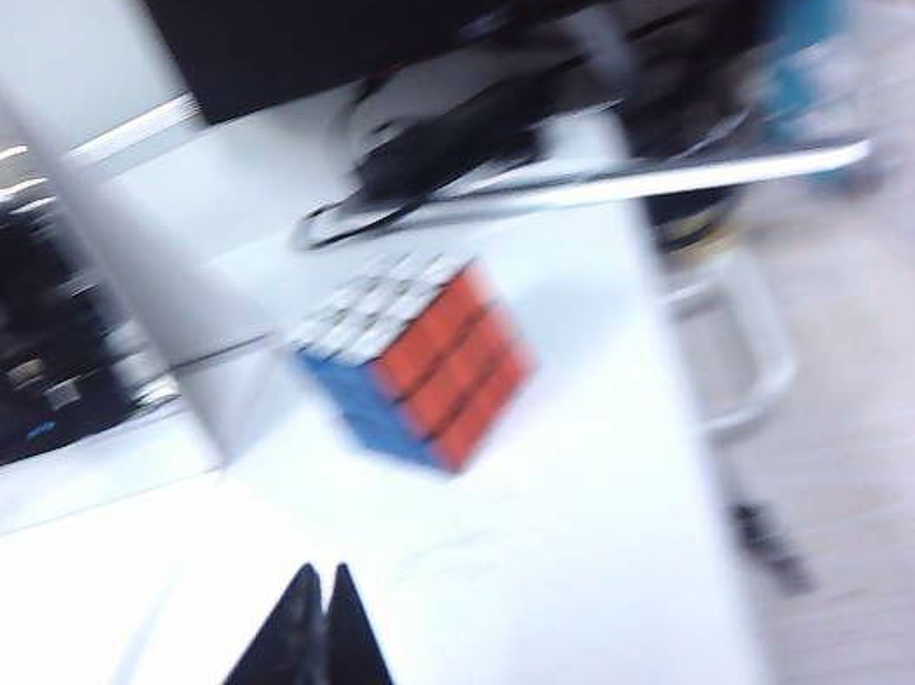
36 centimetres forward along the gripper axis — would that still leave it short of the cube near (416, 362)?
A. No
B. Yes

A. No

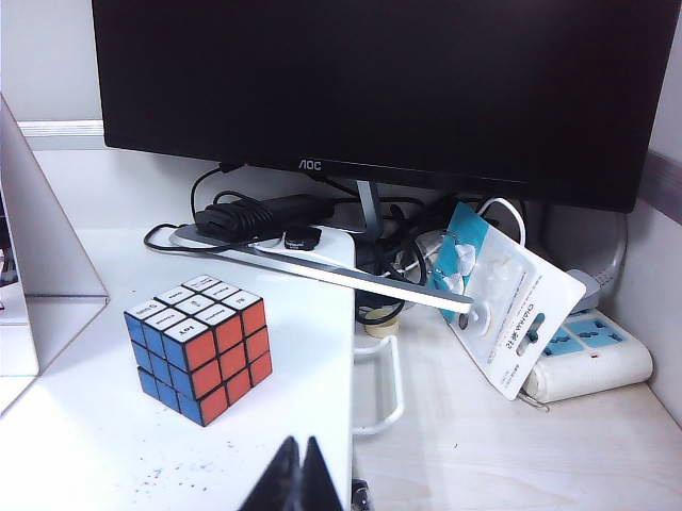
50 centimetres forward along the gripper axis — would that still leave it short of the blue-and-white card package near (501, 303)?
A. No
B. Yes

A. No

